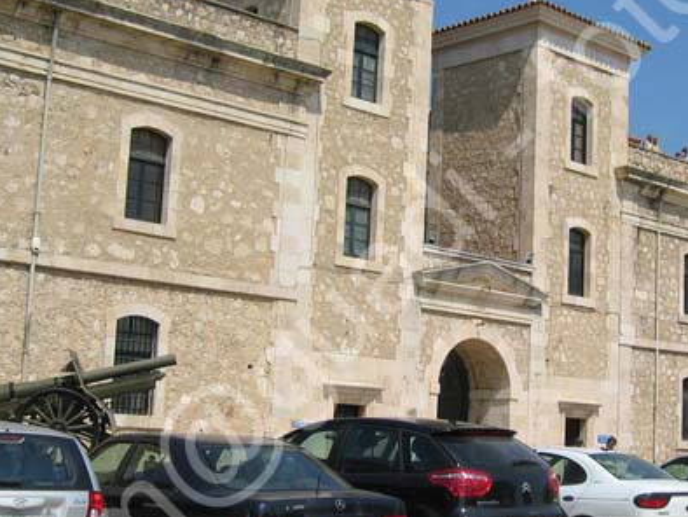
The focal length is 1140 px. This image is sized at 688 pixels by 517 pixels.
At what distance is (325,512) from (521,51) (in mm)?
18123

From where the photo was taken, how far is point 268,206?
20.0 metres

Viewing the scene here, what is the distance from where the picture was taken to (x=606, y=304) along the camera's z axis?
2603 cm

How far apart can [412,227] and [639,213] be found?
7746 millimetres

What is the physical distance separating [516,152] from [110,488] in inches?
656

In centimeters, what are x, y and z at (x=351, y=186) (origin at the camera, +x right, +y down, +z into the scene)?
(15, -136, 2143)

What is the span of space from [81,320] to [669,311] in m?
15.7

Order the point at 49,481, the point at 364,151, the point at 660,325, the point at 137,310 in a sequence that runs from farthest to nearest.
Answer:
the point at 660,325, the point at 364,151, the point at 137,310, the point at 49,481

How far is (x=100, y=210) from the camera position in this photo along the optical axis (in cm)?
1805

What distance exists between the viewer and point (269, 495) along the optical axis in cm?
931

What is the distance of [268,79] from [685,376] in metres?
13.9

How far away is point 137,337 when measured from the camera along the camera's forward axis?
1834 cm

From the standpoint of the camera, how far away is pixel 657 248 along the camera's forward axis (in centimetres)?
2759

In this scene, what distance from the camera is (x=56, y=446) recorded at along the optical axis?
8.98 m

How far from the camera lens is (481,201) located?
2591cm

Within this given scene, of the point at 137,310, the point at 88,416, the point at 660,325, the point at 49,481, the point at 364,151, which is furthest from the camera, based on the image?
the point at 660,325

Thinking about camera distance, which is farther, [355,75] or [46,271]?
[355,75]

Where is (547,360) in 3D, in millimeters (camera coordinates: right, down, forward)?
(4417, 2219, 24524)

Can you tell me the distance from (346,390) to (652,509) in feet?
27.4

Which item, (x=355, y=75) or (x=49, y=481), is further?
(x=355, y=75)

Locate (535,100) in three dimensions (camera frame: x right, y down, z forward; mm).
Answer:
(4243, -3511, 25131)

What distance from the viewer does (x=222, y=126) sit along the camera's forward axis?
19.7 m

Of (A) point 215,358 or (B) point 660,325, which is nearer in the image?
(A) point 215,358
